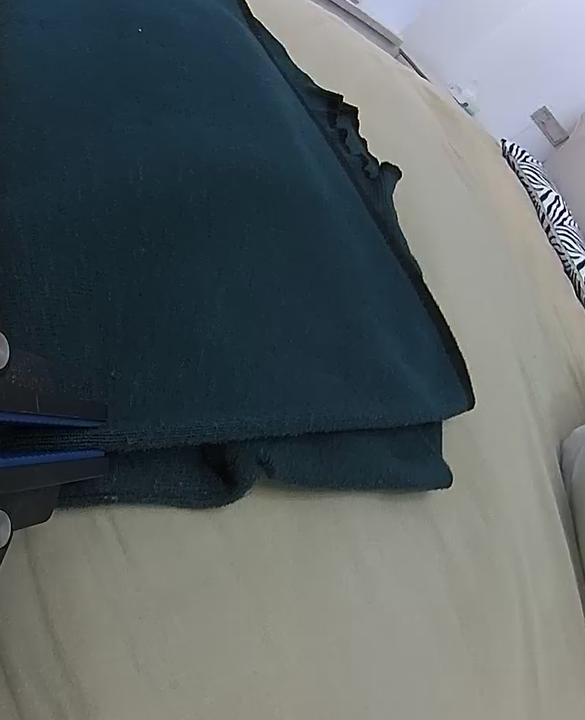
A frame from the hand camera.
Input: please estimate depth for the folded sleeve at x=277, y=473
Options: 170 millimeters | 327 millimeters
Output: 170 millimeters
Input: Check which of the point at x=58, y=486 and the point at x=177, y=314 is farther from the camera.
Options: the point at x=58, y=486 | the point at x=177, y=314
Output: the point at x=177, y=314
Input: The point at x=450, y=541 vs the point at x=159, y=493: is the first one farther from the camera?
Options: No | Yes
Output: Yes
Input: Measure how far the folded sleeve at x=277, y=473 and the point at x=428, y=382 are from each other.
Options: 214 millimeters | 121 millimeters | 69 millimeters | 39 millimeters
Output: 121 millimeters
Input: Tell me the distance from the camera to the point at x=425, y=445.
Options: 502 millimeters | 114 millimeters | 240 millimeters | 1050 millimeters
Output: 240 millimeters
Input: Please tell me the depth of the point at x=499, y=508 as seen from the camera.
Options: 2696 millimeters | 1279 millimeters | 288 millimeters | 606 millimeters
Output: 288 millimeters
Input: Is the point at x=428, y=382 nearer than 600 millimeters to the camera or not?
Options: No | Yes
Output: Yes
